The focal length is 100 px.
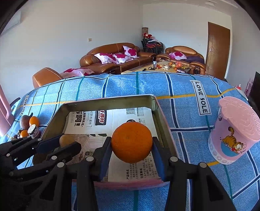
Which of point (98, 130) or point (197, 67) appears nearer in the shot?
point (98, 130)

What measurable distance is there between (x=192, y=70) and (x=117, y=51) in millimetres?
2110

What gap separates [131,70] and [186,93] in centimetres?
139.1

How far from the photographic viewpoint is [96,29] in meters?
2.074

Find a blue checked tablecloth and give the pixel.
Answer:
(179, 101)

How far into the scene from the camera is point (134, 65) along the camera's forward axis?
2.297 m

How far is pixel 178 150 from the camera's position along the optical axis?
140 mm

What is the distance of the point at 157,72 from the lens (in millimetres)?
250

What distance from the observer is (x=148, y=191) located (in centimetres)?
9.4

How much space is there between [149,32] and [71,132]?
448.6 cm

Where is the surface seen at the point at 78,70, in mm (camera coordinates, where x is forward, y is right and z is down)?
(1247, -720, -500)

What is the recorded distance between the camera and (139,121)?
0.639 feet

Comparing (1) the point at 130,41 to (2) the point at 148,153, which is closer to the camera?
(2) the point at 148,153

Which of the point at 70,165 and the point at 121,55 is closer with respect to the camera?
the point at 70,165

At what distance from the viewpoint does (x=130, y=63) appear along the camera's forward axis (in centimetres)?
223.2

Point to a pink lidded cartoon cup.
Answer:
(234,131)

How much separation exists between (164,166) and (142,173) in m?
0.067

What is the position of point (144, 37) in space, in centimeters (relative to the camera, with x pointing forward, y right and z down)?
(316.5, 52.4, -253.8)

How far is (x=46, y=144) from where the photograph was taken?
99 mm
